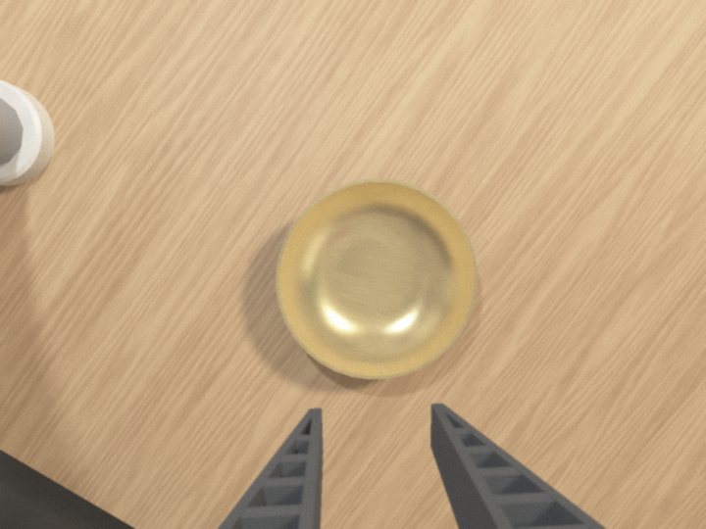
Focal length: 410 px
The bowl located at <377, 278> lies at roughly 40 centimetres from the camera.
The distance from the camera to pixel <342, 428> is 42 centimetres.
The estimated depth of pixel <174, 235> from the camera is 39 centimetres.
